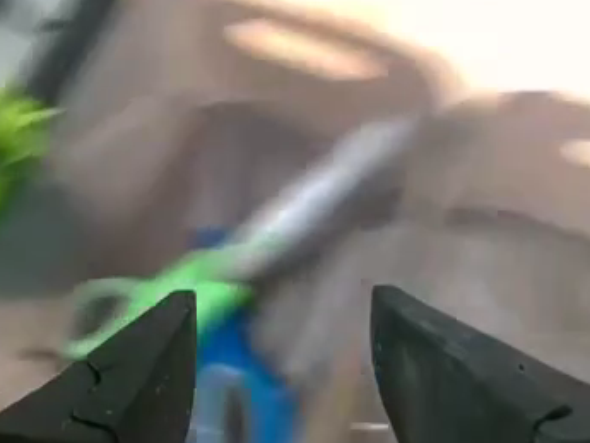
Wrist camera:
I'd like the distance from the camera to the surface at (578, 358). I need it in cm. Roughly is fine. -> 23 cm
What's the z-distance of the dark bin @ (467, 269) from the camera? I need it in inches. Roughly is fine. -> 10 in
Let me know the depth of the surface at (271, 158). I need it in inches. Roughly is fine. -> 11 in
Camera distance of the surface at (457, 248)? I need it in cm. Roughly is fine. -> 24 cm
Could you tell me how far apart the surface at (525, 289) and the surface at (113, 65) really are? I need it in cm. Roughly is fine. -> 20 cm
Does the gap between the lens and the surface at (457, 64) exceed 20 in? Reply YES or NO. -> NO
